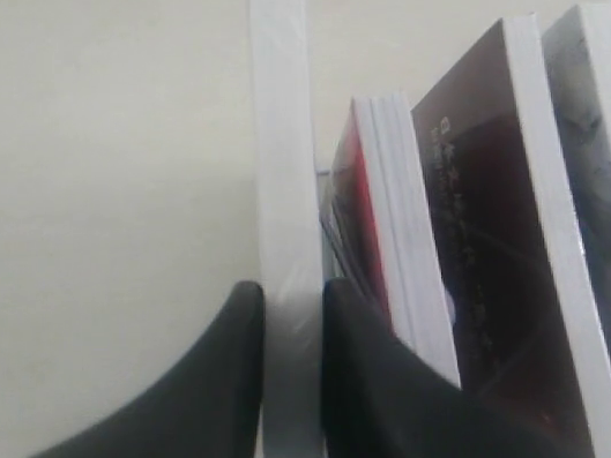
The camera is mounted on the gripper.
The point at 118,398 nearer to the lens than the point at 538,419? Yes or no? no
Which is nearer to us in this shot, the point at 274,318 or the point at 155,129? the point at 274,318
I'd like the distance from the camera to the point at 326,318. 10.9 centimeters
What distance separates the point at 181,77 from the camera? 39.2 centimeters
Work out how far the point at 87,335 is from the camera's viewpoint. 36.2 centimeters
